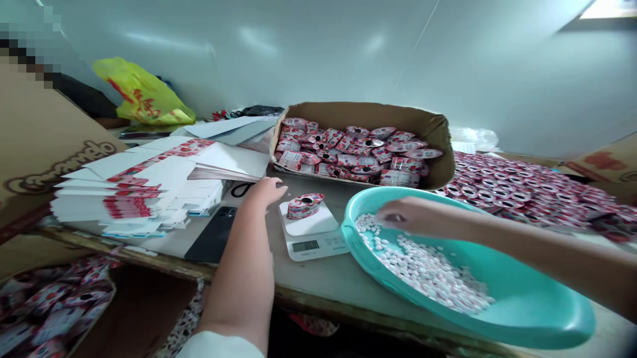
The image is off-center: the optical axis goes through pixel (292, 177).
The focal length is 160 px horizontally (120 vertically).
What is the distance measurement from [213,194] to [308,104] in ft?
1.690

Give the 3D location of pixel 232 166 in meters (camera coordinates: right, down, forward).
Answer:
(-0.179, -0.044, 0.469)

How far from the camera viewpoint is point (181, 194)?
37.1 cm

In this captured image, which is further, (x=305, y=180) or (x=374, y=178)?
(x=305, y=180)

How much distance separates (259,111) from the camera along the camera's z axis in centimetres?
97.5

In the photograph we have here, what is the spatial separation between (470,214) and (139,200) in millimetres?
546

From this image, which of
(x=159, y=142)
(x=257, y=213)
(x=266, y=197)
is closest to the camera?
(x=257, y=213)

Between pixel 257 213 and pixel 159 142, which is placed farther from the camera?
pixel 159 142

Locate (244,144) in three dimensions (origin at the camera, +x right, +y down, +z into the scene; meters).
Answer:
(-0.184, -0.171, 0.604)

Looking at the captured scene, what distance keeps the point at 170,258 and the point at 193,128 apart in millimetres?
702

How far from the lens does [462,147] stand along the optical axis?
0.882 metres

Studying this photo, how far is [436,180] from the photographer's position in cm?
46.2

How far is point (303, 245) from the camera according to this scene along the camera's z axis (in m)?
0.327

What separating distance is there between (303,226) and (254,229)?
0.119 metres

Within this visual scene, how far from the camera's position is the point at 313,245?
1.075 ft

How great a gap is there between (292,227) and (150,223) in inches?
11.34

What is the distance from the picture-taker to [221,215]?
40.0 centimetres

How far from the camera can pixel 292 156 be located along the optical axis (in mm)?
512

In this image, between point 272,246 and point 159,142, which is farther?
point 159,142

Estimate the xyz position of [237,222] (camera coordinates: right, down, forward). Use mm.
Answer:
(-102, 109, 290)

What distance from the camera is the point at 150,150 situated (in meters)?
0.433

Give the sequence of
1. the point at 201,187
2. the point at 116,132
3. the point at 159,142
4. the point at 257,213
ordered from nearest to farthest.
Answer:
the point at 257,213, the point at 201,187, the point at 159,142, the point at 116,132

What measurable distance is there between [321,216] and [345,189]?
239 millimetres
